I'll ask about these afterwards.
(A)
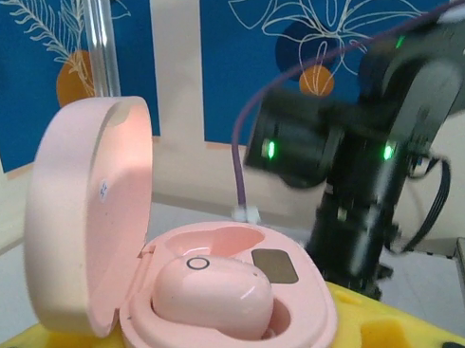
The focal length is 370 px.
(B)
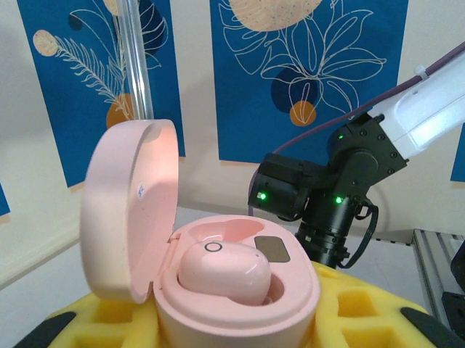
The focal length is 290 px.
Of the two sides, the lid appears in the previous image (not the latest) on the left.
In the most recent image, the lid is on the left.
